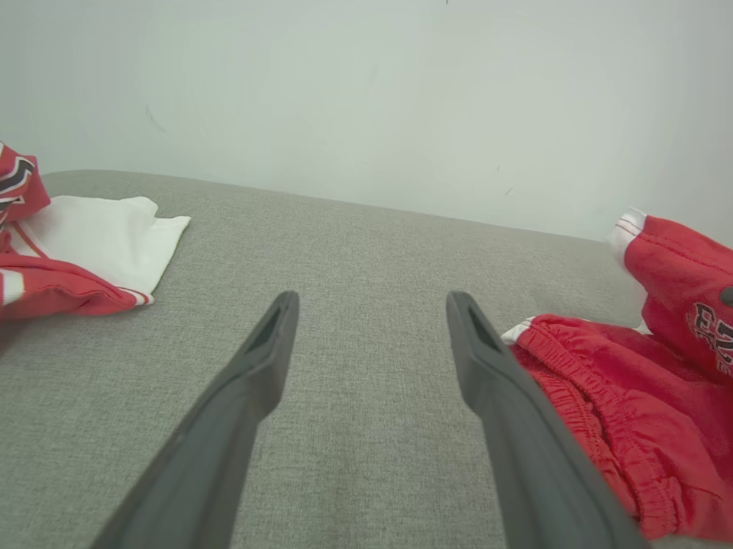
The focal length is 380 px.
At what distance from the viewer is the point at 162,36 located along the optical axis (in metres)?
0.475

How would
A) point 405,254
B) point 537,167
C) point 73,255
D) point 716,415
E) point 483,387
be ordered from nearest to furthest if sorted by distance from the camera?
point 483,387, point 716,415, point 73,255, point 405,254, point 537,167

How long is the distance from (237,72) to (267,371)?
545 mm

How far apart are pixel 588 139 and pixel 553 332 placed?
19.41 inches

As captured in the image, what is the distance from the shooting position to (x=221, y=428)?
66 mm

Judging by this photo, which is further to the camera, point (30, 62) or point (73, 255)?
point (30, 62)

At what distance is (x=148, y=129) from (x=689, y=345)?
661 millimetres

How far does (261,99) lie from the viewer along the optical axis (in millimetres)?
525

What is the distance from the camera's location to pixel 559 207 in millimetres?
643

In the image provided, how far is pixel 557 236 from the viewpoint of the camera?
46.5 centimetres

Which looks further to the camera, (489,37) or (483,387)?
(489,37)

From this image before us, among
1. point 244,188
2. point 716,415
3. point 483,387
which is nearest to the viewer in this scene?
point 483,387

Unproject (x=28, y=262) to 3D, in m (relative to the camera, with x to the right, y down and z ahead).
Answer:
(-0.192, -0.007, 0.205)

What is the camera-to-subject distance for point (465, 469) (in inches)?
7.52

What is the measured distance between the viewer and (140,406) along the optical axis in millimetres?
186

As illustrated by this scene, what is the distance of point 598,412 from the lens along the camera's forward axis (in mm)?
200

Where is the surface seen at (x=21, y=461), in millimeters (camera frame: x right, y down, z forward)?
(-152, 83, 158)

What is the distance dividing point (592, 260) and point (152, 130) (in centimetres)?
61.9

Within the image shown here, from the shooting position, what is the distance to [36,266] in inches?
8.12

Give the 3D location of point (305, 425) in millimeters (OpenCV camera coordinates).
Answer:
(-32, 78, 193)

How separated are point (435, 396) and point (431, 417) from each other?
0.015 m

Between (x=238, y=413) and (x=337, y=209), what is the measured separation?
1.166ft

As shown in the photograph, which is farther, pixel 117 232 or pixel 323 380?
pixel 117 232
